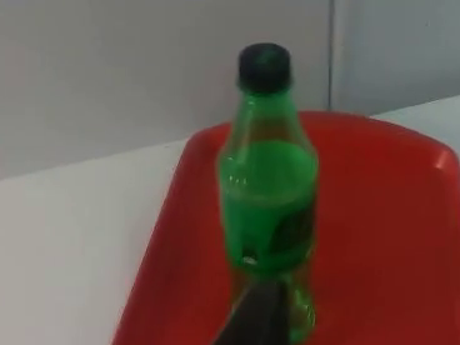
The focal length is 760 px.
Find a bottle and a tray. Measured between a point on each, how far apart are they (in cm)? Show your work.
Bottle: pixel (268, 163), depth ~ 44.2 cm
Tray: pixel (393, 340), depth ~ 55.5 cm
Offset in the image plane ~ 15.8 cm
Depth offset = 55.5 - 44.2 = 11.3 cm
Distance = sqrt(offset in the image plane**2 + depth offset**2) = sqrt(15.8**2 + 11.3**2) = 19.4 cm
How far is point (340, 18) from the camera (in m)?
0.720
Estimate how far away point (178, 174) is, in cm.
66.8
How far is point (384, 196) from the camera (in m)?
0.673
